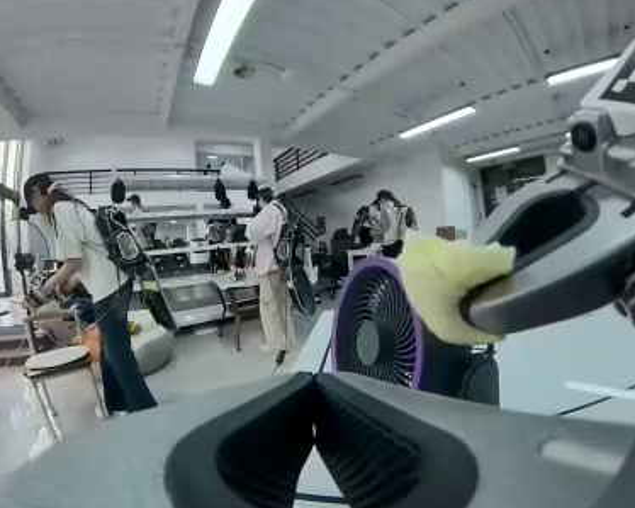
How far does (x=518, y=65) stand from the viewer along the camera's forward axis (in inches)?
85.37

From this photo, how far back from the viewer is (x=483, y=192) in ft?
16.569

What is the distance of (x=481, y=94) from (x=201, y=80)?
3.623m

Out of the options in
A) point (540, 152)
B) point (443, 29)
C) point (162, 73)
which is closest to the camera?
point (443, 29)

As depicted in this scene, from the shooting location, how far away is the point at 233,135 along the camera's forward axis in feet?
11.377

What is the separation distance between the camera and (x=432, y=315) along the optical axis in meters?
0.123

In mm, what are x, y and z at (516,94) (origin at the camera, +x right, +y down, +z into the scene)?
(2911, -2290, 2794)

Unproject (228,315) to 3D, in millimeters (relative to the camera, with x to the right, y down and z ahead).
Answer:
(-995, 690, 2744)

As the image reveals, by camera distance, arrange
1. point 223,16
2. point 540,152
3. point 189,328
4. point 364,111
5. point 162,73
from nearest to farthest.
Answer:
point 223,16 → point 162,73 → point 189,328 → point 364,111 → point 540,152

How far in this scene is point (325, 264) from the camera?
426.2 cm

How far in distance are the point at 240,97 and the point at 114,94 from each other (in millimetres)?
1533

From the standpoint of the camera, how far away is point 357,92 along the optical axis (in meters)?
2.786

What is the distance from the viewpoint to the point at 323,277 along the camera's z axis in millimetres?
4267

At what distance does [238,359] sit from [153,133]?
10.000 ft

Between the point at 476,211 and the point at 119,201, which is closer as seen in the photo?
the point at 119,201

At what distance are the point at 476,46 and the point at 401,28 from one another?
0.908 m

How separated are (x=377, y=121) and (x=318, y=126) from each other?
99.0 cm

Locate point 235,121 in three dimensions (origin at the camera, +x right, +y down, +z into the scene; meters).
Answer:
(-1.221, -1.969, 3.439)

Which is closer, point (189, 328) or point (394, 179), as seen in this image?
point (189, 328)

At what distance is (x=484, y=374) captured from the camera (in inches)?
5.62

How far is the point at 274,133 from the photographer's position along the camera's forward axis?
384.9 cm

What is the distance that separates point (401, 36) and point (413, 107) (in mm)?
1611
